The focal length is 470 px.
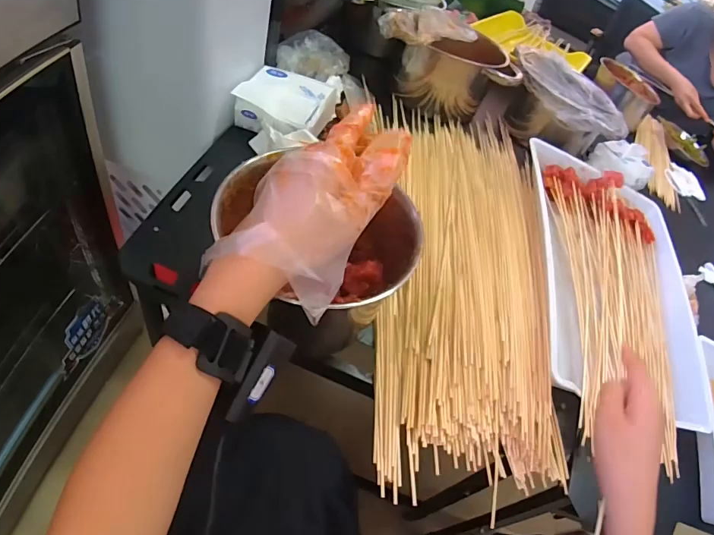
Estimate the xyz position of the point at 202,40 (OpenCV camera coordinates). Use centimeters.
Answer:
(-15.9, -25.3, 44.7)

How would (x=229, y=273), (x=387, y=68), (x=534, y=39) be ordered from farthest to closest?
(x=534, y=39) → (x=387, y=68) → (x=229, y=273)

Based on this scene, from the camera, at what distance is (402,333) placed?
0.415m

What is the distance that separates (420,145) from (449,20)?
0.189 metres

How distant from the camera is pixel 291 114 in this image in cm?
51.9

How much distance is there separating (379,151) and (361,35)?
570 millimetres

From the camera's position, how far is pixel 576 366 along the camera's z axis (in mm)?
445

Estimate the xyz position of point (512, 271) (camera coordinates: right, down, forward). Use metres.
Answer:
(0.168, 0.001, 0.487)

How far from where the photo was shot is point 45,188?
0.591m

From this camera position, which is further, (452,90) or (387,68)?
(387,68)

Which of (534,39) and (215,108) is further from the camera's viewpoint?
(534,39)

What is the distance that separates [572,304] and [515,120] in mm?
348

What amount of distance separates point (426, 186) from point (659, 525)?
46.5cm

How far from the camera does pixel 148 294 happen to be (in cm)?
40.3

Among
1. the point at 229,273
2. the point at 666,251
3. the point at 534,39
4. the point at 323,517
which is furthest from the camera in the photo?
the point at 534,39

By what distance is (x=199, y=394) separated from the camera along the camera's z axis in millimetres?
245

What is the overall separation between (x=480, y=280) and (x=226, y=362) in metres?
0.294

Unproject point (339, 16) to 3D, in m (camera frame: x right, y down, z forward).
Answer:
(-0.023, -0.489, 0.811)

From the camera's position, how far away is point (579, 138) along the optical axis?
2.194 ft

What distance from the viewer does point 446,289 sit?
0.453m

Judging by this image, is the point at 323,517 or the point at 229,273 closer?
the point at 229,273

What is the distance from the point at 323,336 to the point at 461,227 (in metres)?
0.203

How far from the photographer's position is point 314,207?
28.8 cm
